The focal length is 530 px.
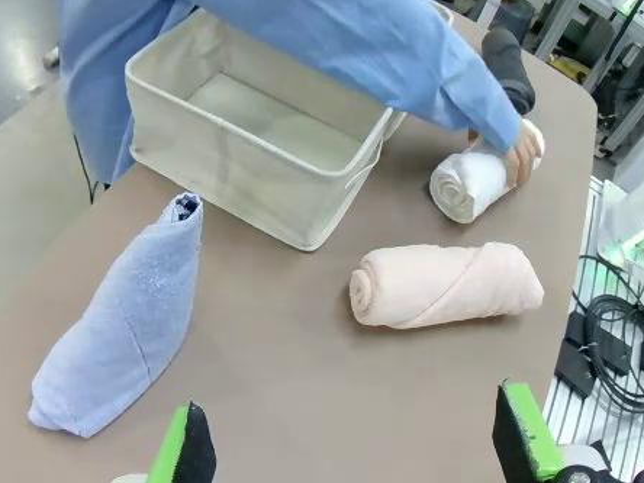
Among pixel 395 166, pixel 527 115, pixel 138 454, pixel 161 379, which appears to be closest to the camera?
pixel 138 454

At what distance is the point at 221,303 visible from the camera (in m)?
0.562

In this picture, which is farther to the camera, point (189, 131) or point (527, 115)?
point (527, 115)

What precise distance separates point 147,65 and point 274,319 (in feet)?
1.089

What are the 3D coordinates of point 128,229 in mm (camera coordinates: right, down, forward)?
(-224, -14, 580)

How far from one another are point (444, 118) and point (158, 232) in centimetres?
38.2

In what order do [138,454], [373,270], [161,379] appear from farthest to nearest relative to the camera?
[373,270] → [161,379] → [138,454]

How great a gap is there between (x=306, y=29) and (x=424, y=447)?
0.460 meters

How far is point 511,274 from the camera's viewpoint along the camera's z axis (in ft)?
1.943

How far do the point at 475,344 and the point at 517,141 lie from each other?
0.293 metres

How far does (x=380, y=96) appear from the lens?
572 mm

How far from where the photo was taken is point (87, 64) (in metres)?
0.646

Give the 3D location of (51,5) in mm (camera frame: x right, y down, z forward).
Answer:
(-1277, -1145, 2107)

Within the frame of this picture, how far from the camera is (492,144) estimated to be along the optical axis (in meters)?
0.656

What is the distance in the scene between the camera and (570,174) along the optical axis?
0.840m

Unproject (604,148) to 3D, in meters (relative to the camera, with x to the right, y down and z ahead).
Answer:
(1.495, -0.497, 2.485)

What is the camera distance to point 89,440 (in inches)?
17.65

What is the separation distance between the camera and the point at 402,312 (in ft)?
1.800

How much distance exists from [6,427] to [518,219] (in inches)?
28.07

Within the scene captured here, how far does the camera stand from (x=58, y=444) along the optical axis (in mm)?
437

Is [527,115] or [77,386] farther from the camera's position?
[527,115]

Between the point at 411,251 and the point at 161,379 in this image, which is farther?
the point at 411,251

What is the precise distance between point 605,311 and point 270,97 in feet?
2.326
